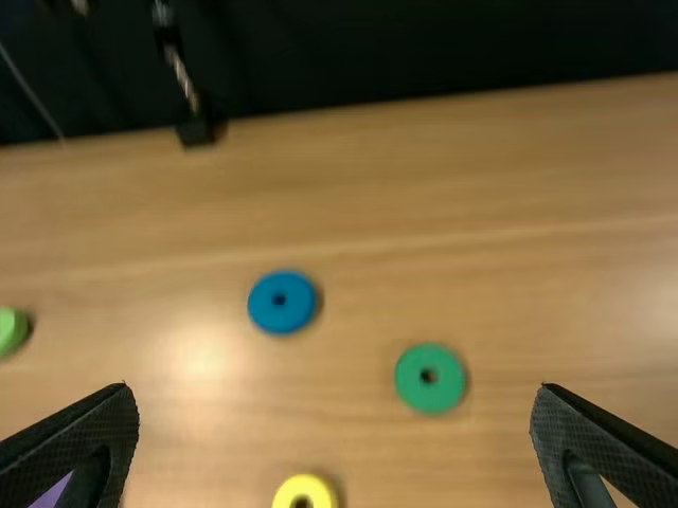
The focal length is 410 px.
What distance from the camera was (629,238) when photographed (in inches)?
16.10

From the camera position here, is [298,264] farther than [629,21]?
No

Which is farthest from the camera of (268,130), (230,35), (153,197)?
(230,35)

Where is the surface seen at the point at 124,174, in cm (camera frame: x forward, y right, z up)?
(56.5, -28.7, 11.3)

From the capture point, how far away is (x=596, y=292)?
382mm

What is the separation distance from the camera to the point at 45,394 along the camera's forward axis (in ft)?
1.302

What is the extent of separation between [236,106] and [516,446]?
65.0 cm

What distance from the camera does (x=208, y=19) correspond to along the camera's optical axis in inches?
23.51

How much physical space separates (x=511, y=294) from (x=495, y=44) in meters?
0.398

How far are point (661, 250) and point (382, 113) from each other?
14.08 inches

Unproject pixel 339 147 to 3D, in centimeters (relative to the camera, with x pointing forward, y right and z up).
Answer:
(53.7, 0.9, 14.1)

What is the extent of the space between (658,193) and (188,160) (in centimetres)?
56.5

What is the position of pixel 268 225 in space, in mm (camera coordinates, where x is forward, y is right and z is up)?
(478, -74, 35)

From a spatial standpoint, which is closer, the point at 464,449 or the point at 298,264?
the point at 464,449

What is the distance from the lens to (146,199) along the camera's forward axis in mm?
531

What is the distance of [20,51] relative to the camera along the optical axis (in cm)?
63.6

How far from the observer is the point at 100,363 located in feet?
1.337

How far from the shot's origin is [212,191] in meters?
0.524

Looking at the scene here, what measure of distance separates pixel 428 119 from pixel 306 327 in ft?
1.082

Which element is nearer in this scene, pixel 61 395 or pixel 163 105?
pixel 61 395

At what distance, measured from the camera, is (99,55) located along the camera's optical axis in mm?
633

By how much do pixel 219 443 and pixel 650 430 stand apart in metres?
0.345

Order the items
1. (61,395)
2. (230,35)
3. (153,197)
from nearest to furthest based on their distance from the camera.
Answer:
(61,395) < (153,197) < (230,35)
